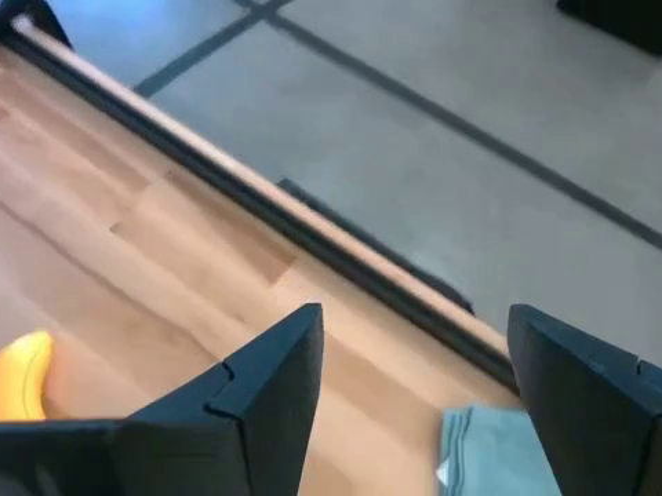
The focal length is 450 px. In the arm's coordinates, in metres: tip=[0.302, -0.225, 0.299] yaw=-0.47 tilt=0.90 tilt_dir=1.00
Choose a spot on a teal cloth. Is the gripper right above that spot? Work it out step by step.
Teal cloth: at (493, 459)
Spot straight below the gripper: (353, 455)
Offset right in the image ~ 0.118 m
Offset up in the image ~ -0.002 m
Image right, in the arm's axes = (cos(yaw), sin(yaw)) = (cos(-0.47), sin(-0.47)) = (0.892, -0.453)
Image up, in the arm's axes = (-sin(yaw), cos(yaw)) = (0.453, 0.892)
Move = offset right * image right + offset up * image up = 0.118 * (0.892, -0.453) + (-0.002) * (0.453, 0.892) = (0.104, -0.055) m
New position = tip + move = (0.302, -0.225) + (0.104, -0.055) = (0.406, -0.280) m
Distance to move = sqrt(0.104**2 + (-0.055)**2) = 0.118 m
Lined up (within 0.02 m)? 0.118 >= 0.02, so no
